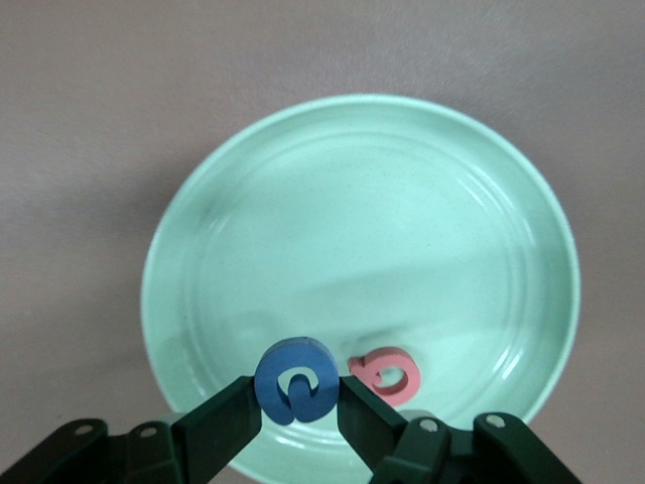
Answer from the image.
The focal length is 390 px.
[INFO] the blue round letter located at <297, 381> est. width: 3.2 cm.
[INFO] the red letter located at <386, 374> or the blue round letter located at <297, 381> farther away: The red letter.
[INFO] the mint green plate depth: 19.2 cm.
